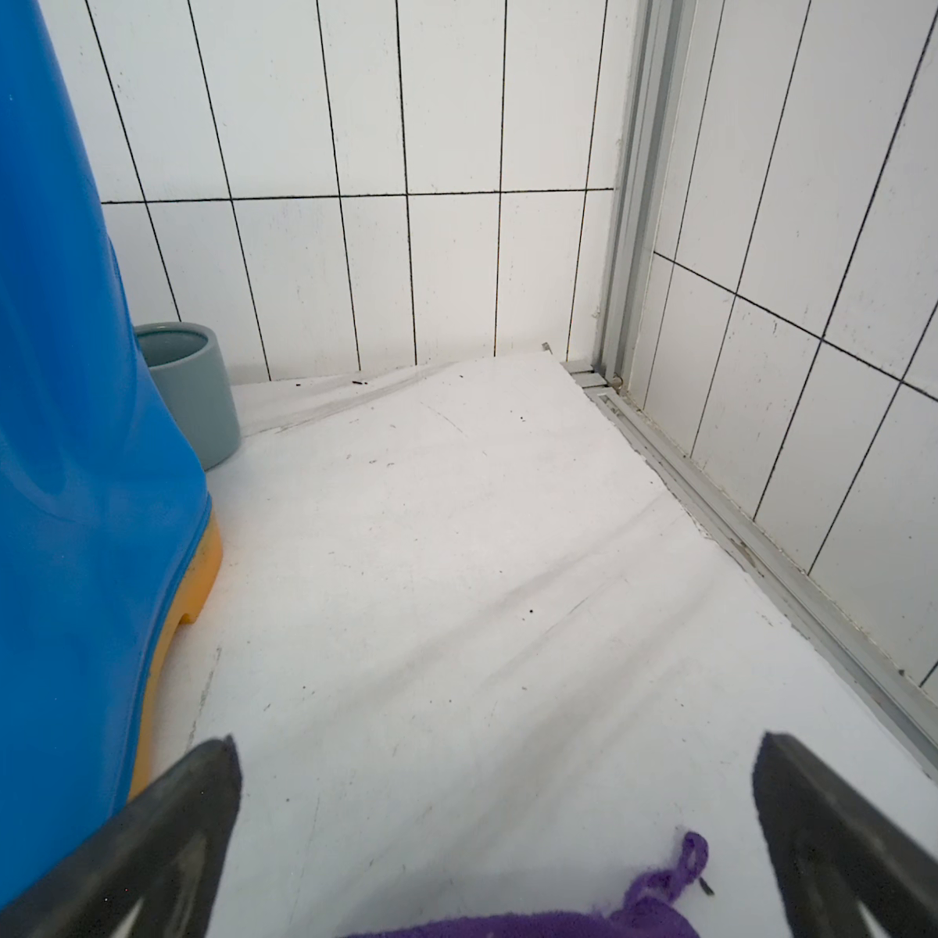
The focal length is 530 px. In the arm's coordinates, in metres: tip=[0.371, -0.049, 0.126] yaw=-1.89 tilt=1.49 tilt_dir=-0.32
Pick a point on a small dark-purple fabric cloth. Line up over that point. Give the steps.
Small dark-purple fabric cloth: pixel (646, 903)
Where the gripper would land: below the picture
Offset right in the picture ≈ 0.053 m
Offset up in the picture ≈ 0.023 m
Picture right, in the arm's axes = (cos(yaw), sin(yaw)) = (cos(-1.89), sin(-1.89)) = (-0.314, -0.949)
Picture up, in the arm's axes = (-sin(yaw), cos(yaw)) = (0.949, -0.314)
Move = offset right × picture right + offset up × picture up = 0.053 × (-0.314, -0.949) + 0.023 × (0.949, -0.314) = (0.005, -0.058) m
New position = tip + move = (0.371, -0.049) + (0.005, -0.058) = (0.376, -0.107) m
Distance to move = √(0.005² + (-0.058)²) = 0.058 m
Already lined up (within 0.02 m)? 0.058 ≥ 0.02, so no
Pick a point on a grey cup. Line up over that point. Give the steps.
Grey cup: pixel (193, 343)
Where the gripper would land: below the picture
Offset right in the picture ≈ -0.205 m
Offset up in the picture ≈ 0.285 m
Picture right, in the arm's axes = (cos(yaw), sin(yaw)) = (cos(-1.89), sin(-1.89)) = (-0.314, -0.949)
Picture up, in the arm's axes = (-sin(yaw), cos(yaw)) = (0.949, -0.314)
Move = offset right × picture right + offset up × picture up = -0.205 × (-0.314, -0.949) + 0.285 × (0.949, -0.314) = (0.335, 0.105) m
New position = tip + move = (0.371, -0.049) + (0.335, 0.105) = (0.706, 0.056) m
Distance to move = √(0.335² + 0.105²) = 0.351 m
Already lined up (within 0.02 m)? 0.351 ≥ 0.02, so no
